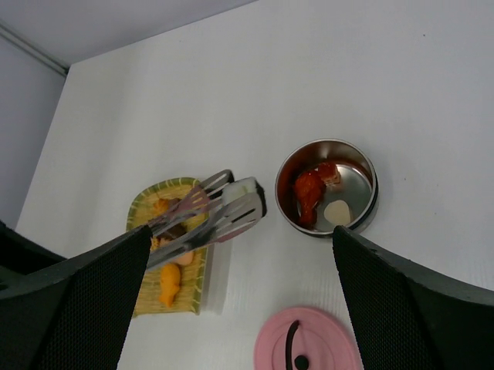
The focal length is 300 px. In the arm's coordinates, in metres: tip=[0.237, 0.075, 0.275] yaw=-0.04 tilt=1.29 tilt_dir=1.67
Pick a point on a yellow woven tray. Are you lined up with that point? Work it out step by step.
Yellow woven tray: pixel (175, 188)
Going straight down, the gripper lands at: (338, 276)
Error right in the picture ~ -0.244 m
Error up in the picture ~ 0.151 m
Picture right, in the arm's axes = (cos(yaw), sin(yaw)) = (cos(-0.04), sin(-0.04)) = (0.999, -0.040)
Picture up, in the arm's axes = (-sin(yaw), cos(yaw)) = (0.040, 0.999)
Move = error right * picture right + error up * picture up = -0.244 * (0.999, -0.040) + 0.151 * (0.040, 0.999) = (-0.238, 0.161) m
Target = tip + move = (0.237, 0.075) + (-0.238, 0.161) = (-0.001, 0.236) m
Distance to move = sqrt((-0.238)**2 + 0.161**2) = 0.287 m
Lined up (within 0.02 m)? 0.287 >= 0.02, so no
